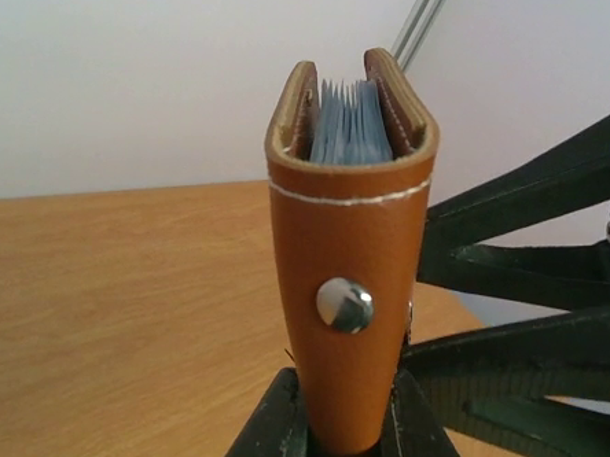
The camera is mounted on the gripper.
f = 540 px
The camera depth at the round metal stud seen at 342,303 is 6.0 cm.
Out of the spot at 381,25 and the spot at 155,431, the one further from the camera is the spot at 381,25.
Checking the spot at 213,364 against the spot at 226,157, the farther from the camera turns out to be the spot at 226,157.
The real-world distance between the round metal stud seen at 342,303 and the spot at 183,192 is approximately 69.6 cm.
The spot at 154,343 lies at roughly 51.4 cm from the camera.
